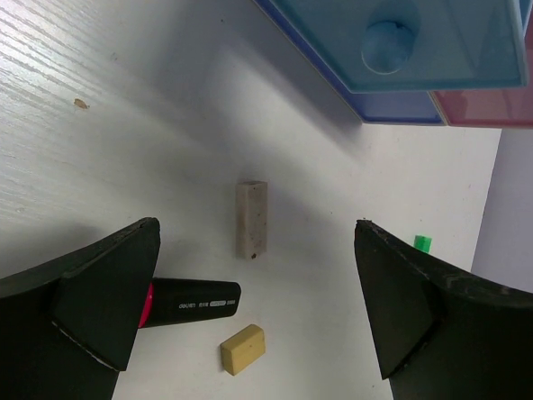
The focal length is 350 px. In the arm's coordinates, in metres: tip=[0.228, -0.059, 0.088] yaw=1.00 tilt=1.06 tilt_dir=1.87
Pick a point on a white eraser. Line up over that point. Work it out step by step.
White eraser: at (251, 193)
Spot straight below the gripper: (155, 202)
Error right in the picture: about 0.064 m
Error up in the picture: about -0.002 m
Picture right, in the arm's axes = (cos(yaw), sin(yaw)) = (cos(1.00), sin(1.00)) = (0.540, 0.841)
Picture up, in the arm's axes = (-sin(yaw), cos(yaw)) = (-0.841, 0.540)
Move = error right * picture right + error up * picture up = 0.064 * (0.540, 0.841) + (-0.002) * (-0.841, 0.540) = (0.036, 0.053) m
Target = tip + move = (0.228, -0.059) + (0.036, 0.053) = (0.264, -0.006) m
Distance to move = sqrt(0.036^2 + 0.053^2) = 0.064 m
Lined up before the move (within 0.02 m)? 0.064 >= 0.02, so no
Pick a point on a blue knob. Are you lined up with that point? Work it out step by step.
Blue knob: at (387, 40)
Spot straight below the gripper: (155, 202)
Error right in the picture: about 0.023 m
Error up in the picture: about 0.072 m
Picture right, in the arm's axes = (cos(yaw), sin(yaw)) = (cos(1.00), sin(1.00)) = (0.540, 0.841)
Picture up, in the arm's axes = (-sin(yaw), cos(yaw)) = (-0.841, 0.540)
Move = error right * picture right + error up * picture up = 0.023 * (0.540, 0.841) + 0.072 * (-0.841, 0.540) = (-0.048, 0.058) m
Target = tip + move = (0.228, -0.059) + (-0.048, 0.058) = (0.180, -0.001) m
Distance to move = sqrt((-0.048)^2 + 0.058^2) = 0.075 m
Lined up (within 0.02 m)? 0.075 >= 0.02, so no
